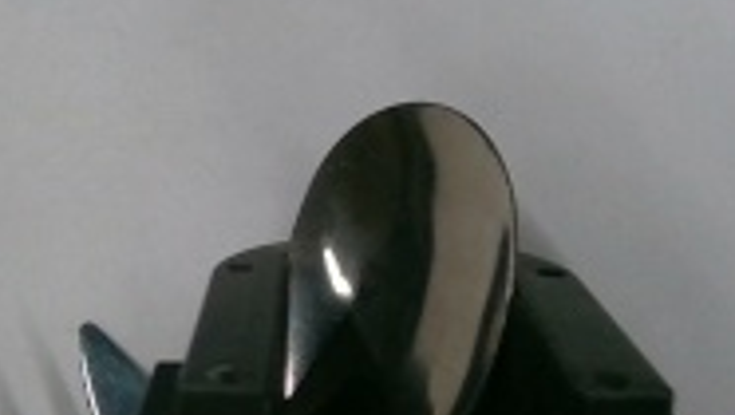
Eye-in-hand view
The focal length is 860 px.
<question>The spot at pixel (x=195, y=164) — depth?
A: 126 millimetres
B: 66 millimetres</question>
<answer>A: 126 millimetres</answer>
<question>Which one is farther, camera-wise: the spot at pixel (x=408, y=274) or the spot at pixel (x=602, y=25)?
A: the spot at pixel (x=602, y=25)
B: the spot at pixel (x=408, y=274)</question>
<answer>A: the spot at pixel (x=602, y=25)</answer>
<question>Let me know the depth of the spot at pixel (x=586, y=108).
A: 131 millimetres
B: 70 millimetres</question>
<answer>A: 131 millimetres</answer>
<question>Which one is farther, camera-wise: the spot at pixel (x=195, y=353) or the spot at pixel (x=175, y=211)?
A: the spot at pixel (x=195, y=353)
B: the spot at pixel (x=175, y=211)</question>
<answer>B: the spot at pixel (x=175, y=211)</answer>
